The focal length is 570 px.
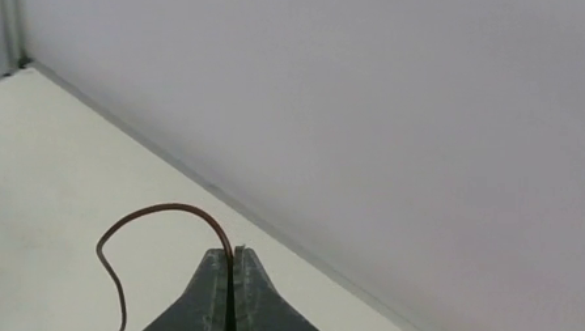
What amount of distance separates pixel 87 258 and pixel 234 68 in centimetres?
29.1

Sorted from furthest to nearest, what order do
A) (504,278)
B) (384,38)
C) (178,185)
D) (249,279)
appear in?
(178,185), (504,278), (384,38), (249,279)

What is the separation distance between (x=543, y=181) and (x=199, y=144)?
0.432 m

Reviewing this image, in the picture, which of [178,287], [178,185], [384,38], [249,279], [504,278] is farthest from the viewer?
[178,185]

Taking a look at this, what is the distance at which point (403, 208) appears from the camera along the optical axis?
0.639 m

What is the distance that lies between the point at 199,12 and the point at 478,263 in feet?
1.365

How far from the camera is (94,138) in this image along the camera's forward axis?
81.1cm

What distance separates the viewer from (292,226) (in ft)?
2.489

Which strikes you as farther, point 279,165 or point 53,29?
point 53,29

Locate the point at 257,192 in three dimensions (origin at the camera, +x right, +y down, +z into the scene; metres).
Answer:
(-0.049, 0.038, 0.761)

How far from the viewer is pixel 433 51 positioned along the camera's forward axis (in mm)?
527

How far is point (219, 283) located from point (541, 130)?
46.1 cm

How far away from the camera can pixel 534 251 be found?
578 millimetres

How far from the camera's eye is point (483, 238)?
602 millimetres

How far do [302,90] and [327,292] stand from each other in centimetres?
26.1

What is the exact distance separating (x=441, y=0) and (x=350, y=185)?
23.9cm

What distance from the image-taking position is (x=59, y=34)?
82.0 centimetres

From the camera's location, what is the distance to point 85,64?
2.709 feet

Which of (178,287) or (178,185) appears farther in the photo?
(178,185)

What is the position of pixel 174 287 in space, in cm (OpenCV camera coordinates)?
(-14.4, 14.8, 66.9)

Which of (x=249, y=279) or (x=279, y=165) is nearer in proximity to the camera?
(x=249, y=279)

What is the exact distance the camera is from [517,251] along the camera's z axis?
0.588 metres

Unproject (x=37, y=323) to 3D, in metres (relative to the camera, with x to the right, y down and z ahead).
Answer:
(-0.282, 0.175, 0.591)
